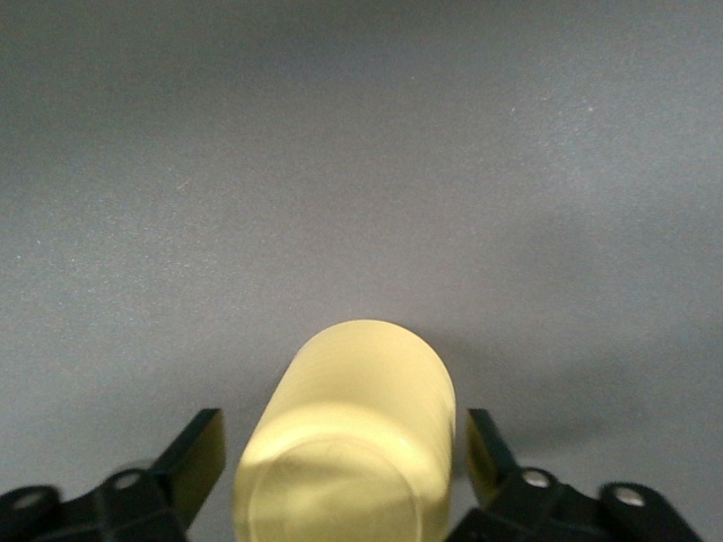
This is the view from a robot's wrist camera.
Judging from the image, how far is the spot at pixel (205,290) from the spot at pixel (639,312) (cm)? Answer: 18.5 cm
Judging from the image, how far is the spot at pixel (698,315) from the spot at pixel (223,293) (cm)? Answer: 20.0 cm
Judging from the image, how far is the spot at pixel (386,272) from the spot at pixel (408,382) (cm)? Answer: 6.1 cm
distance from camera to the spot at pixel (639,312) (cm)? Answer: 17.9 cm
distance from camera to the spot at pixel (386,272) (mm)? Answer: 186 mm
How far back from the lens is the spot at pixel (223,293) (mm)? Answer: 191 mm
